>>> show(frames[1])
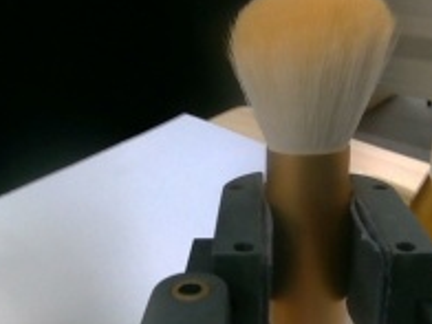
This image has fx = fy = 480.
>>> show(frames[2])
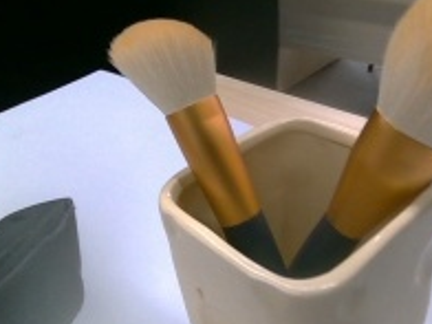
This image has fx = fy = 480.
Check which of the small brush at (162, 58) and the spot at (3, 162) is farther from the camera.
The spot at (3, 162)

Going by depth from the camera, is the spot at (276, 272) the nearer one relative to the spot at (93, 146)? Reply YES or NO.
YES

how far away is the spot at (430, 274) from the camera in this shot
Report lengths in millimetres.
Around 171 millimeters

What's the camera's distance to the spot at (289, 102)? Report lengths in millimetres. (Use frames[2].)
Around 503 millimeters

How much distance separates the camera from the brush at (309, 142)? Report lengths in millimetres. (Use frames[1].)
Around 85 millimeters

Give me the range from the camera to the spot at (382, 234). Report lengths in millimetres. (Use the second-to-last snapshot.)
Around 78 millimeters

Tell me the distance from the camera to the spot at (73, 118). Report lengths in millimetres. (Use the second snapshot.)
Around 500 millimeters

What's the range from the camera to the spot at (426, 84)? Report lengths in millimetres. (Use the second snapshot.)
Around 128 millimeters

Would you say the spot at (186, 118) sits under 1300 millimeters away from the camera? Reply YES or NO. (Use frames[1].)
YES

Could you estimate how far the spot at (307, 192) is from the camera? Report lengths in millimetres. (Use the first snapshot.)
Around 89 millimeters

